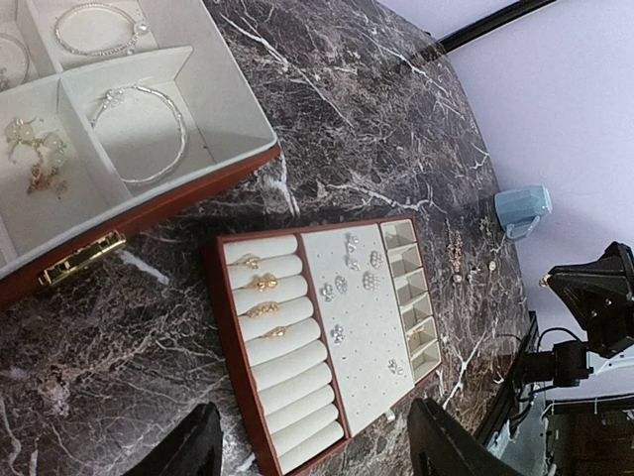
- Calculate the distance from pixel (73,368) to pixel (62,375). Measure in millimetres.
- About 7 mm, straight-line.
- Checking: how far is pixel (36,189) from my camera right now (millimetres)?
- Maybe 133 mm.
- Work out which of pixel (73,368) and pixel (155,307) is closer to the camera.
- It's pixel (73,368).
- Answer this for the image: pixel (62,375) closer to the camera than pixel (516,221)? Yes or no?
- yes
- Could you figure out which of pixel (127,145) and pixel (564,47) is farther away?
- Probably pixel (564,47).
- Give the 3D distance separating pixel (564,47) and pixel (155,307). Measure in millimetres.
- It's about 921 mm.
